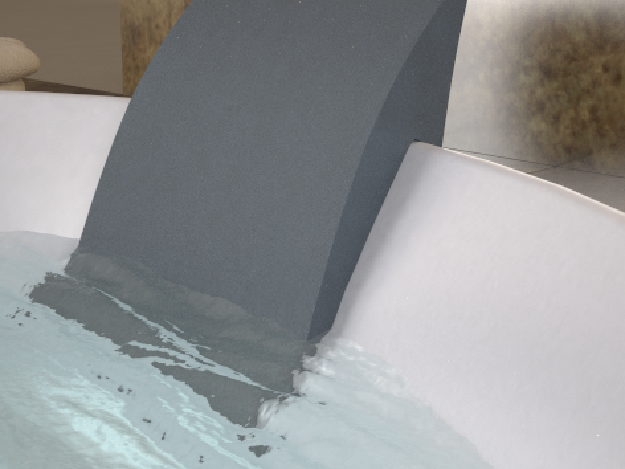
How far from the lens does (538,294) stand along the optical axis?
0.66 m

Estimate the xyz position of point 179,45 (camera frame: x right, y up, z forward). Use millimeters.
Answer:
(-125, 176, 1067)

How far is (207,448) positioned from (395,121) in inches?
11.6

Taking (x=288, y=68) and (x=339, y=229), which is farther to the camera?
(x=288, y=68)

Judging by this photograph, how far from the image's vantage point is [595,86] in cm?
171

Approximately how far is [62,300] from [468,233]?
0.34m

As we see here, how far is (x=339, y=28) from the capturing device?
94 centimetres

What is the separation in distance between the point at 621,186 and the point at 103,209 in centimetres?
87

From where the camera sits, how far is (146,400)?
0.73 metres

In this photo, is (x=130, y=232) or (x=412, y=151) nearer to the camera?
(x=412, y=151)

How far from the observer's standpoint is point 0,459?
0.66m

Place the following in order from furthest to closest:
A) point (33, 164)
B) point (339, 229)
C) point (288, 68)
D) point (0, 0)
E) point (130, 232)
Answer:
point (0, 0)
point (33, 164)
point (130, 232)
point (288, 68)
point (339, 229)

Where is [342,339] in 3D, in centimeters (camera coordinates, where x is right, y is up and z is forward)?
(2, -7, 82)

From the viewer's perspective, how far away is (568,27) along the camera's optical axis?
67.8 inches

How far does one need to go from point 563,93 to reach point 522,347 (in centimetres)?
117

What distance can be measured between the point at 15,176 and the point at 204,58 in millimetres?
253

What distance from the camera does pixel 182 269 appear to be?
973 mm

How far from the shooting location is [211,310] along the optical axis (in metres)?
0.92

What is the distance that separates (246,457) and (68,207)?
0.52 meters

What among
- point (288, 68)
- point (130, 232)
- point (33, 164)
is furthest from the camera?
point (33, 164)

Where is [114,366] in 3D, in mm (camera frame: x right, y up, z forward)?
(-128, -83, 783)

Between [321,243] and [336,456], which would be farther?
[321,243]

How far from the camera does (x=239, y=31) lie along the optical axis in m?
1.03
